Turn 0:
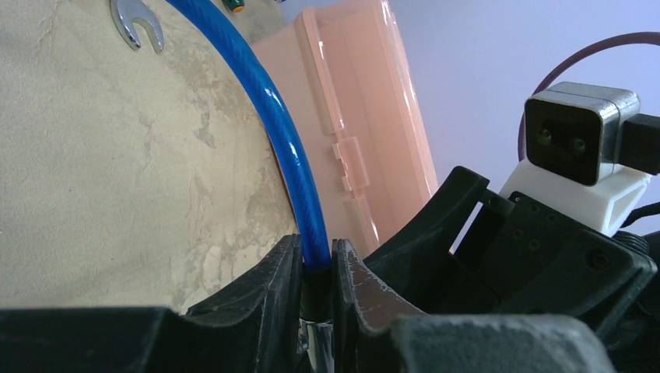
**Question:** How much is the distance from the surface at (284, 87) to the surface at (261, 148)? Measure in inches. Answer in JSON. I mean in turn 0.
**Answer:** {"value_in": 3.5}

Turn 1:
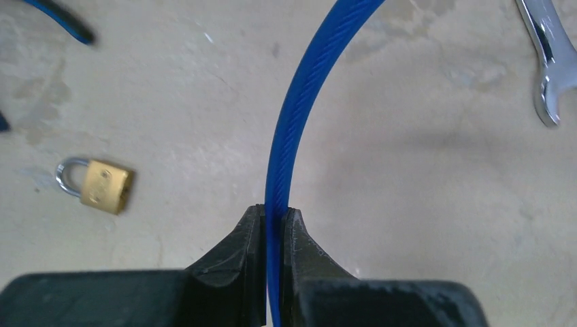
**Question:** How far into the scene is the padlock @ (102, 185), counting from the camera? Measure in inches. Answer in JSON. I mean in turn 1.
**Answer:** {"value_in": 8.8}

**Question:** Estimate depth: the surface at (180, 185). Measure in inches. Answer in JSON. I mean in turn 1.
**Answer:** {"value_in": 9.1}

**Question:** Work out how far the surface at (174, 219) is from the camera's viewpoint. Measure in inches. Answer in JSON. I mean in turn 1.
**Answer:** {"value_in": 9.2}

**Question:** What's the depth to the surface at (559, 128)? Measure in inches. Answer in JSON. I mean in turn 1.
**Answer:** {"value_in": 8.5}

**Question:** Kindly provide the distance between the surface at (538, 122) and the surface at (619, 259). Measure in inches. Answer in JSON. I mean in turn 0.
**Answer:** {"value_in": 3.0}

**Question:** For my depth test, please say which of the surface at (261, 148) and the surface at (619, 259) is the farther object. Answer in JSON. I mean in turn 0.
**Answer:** {"value": "surface at (261, 148)"}

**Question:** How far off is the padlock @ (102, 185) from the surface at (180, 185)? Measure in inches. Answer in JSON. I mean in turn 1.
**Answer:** {"value_in": 2.3}

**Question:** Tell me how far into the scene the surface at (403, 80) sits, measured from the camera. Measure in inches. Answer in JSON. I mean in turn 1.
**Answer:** {"value_in": 8.6}

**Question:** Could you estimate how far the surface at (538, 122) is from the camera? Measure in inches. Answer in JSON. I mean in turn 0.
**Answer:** {"value_in": 6.7}

